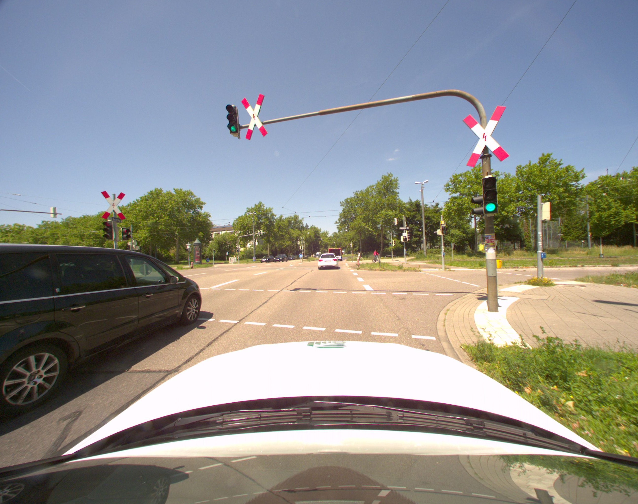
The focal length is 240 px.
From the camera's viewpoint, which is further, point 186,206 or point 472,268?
point 186,206

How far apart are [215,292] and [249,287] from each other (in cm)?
158

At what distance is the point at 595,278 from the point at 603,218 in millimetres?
20695

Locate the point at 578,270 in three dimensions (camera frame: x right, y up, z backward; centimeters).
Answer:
(1441, -111, -1349)

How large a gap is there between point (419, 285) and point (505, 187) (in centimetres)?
3182

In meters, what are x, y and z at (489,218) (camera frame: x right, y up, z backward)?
(26.04, 4.96, -37.40)

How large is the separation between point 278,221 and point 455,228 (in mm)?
44842

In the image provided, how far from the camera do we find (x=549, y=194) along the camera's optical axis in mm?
31331

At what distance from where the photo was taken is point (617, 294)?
6589 mm

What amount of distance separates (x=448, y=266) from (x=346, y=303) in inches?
615

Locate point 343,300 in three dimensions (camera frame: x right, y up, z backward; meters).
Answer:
(0.62, -1.52, -7.42)

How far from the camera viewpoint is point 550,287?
7.98 metres

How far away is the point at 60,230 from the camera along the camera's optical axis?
79253 millimetres

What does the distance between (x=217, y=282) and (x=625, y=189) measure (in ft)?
170

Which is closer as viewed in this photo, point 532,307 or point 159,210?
point 532,307

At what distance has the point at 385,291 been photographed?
8.67 m

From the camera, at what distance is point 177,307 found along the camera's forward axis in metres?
4.81

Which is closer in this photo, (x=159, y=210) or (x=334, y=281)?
(x=334, y=281)

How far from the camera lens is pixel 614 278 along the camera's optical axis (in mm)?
8475

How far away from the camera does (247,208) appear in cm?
5950

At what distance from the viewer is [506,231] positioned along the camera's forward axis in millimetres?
41788

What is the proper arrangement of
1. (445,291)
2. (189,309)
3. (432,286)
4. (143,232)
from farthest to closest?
1. (143,232)
2. (432,286)
3. (445,291)
4. (189,309)

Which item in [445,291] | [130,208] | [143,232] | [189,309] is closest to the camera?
[189,309]
